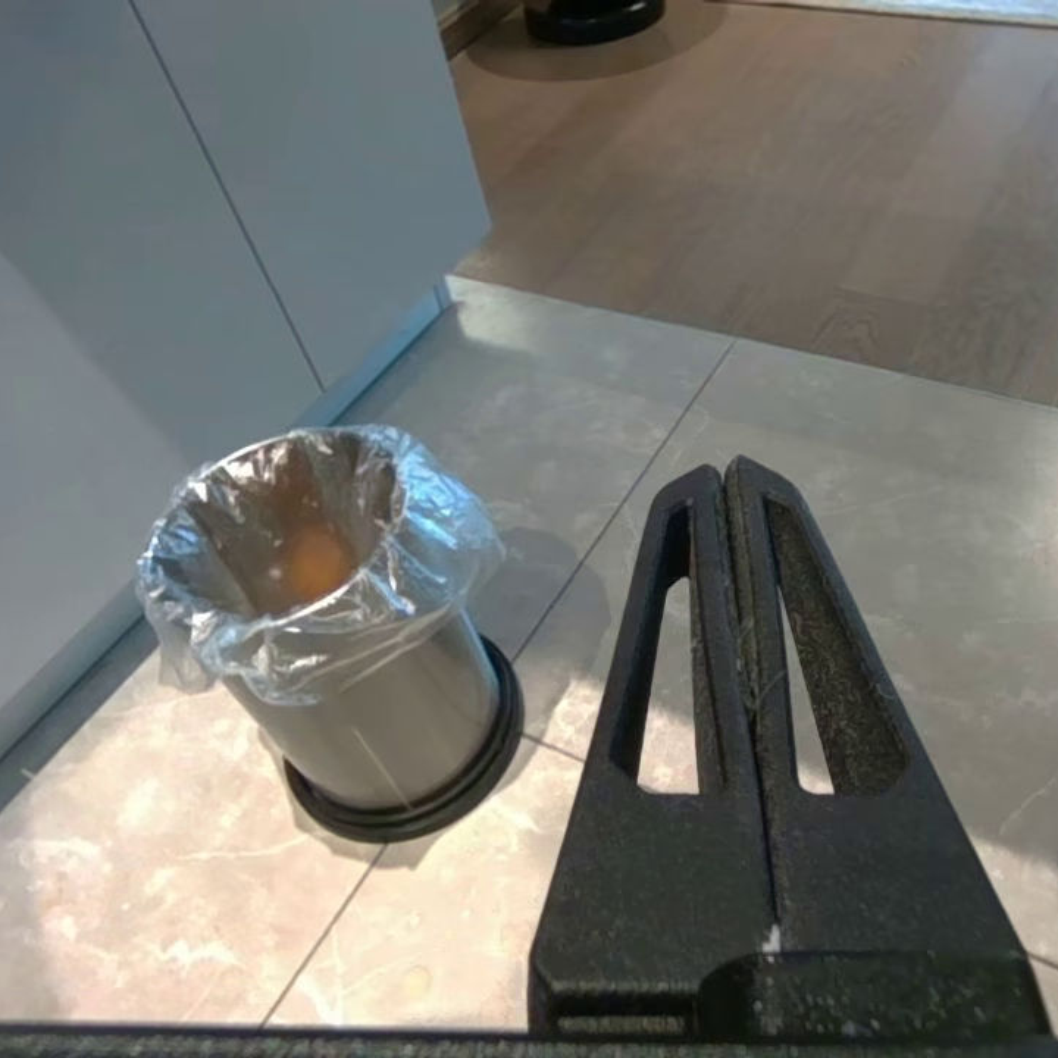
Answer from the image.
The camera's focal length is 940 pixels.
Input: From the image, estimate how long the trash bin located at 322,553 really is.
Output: 0.357 metres
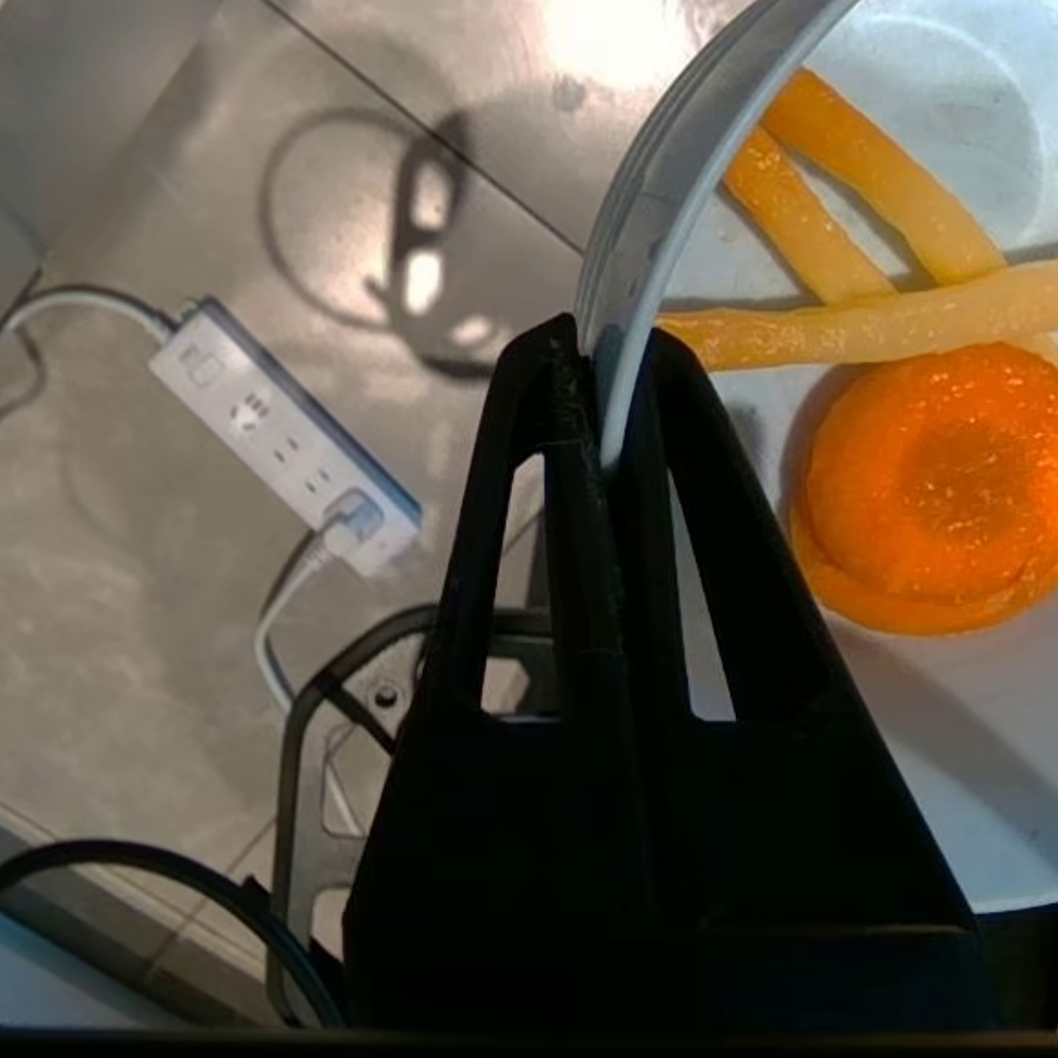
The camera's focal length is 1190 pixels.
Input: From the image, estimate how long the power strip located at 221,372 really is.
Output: 0.212 metres
